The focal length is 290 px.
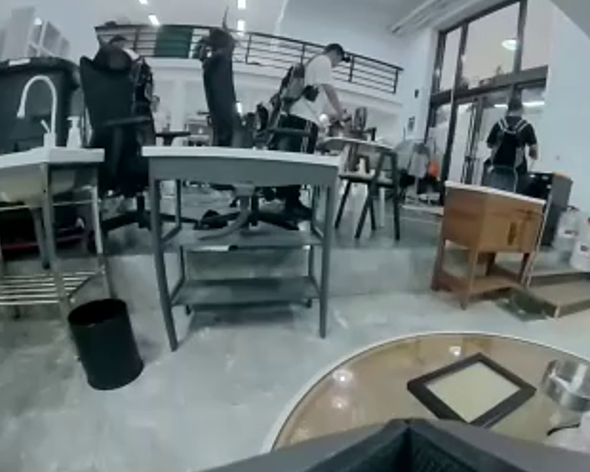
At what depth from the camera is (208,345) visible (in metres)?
1.211

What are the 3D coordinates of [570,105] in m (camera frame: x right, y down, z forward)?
(3.262, -1.858, 2.408)

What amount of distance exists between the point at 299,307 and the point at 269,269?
10.25 inches

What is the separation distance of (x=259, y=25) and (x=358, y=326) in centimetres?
768.8

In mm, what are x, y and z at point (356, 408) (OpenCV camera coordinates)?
(65, 215, 318)

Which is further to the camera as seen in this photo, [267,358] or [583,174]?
[583,174]

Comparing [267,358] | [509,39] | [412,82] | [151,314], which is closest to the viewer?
[267,358]

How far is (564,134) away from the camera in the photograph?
2.518 m

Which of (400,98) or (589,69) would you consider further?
(400,98)

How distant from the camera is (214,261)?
60.93 inches

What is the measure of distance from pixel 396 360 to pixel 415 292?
4.924 feet

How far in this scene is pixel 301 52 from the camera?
6265 millimetres

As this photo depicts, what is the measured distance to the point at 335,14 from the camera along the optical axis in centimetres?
602.5

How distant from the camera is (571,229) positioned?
2.107 metres

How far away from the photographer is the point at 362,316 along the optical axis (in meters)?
1.431

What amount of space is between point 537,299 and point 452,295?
0.587 m

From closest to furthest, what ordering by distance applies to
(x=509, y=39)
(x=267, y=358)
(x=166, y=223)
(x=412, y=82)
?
(x=267, y=358)
(x=166, y=223)
(x=509, y=39)
(x=412, y=82)

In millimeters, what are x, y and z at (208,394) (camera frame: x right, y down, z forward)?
(-317, 512, 918)

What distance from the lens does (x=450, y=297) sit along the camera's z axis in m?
1.643

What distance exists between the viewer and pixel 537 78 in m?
3.006

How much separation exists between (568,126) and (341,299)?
365.5cm

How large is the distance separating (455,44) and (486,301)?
6.013 m
